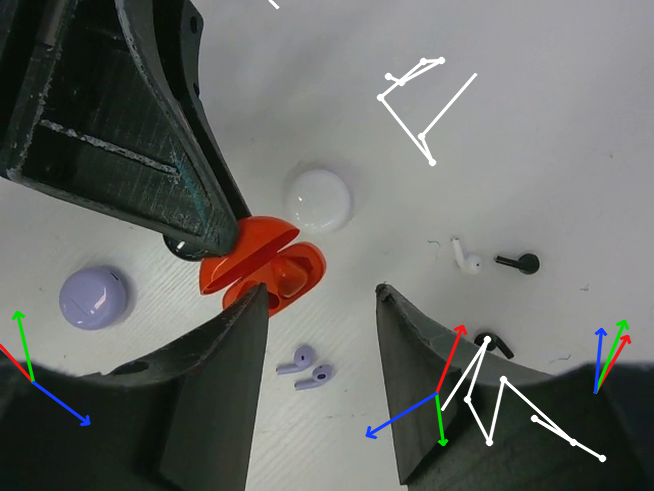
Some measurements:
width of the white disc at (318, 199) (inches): 2.0
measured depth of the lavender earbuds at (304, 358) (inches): 12.1
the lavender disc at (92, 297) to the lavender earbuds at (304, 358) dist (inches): 6.7
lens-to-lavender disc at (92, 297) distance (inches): 12.0
